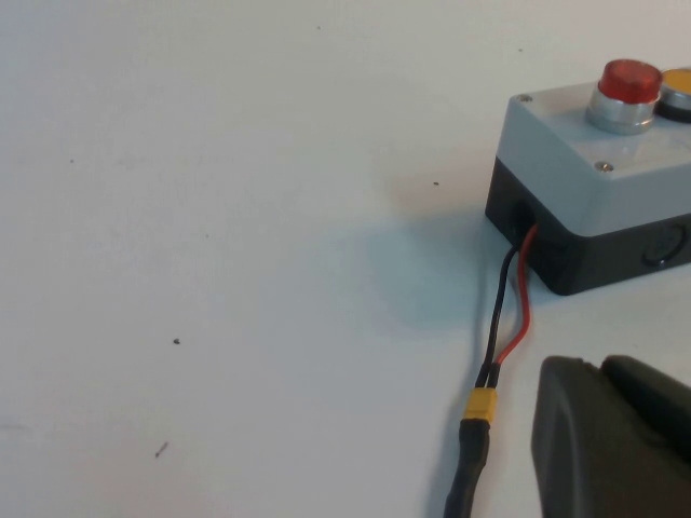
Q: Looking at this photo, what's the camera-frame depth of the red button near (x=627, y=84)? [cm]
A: 27cm
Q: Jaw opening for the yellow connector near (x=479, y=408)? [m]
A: 0.01m
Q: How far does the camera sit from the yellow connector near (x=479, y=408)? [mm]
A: 255mm
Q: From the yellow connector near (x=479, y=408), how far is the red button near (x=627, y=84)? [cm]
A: 14cm
